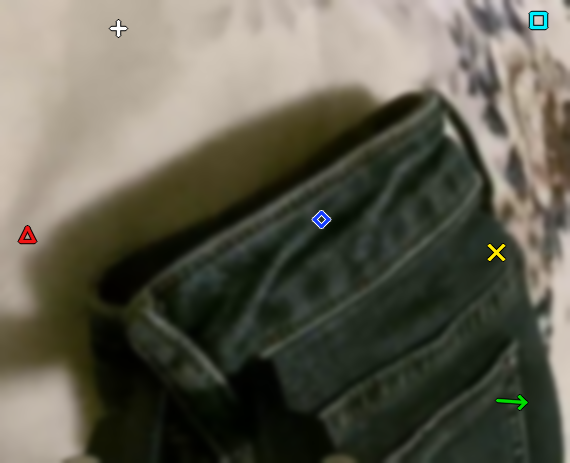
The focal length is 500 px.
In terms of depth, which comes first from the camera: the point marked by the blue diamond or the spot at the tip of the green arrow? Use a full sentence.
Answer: Of the point marked by the blue diamond and the spot at the tip of the green arrow, the lower depth value goes to the point marked by the blue diamond.
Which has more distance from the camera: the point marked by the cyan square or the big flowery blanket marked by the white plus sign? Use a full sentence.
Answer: For the big flowery blanket marked by the white plus sign versus the point marked by the cyan square, the deeper object is the point marked by the cyan square.
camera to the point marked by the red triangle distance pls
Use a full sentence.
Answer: From the look of it, the point marked by the red triangle is 132mm from the camera.
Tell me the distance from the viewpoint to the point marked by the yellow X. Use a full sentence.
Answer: The point marked by the yellow X has a depth from the camera of 185mm.
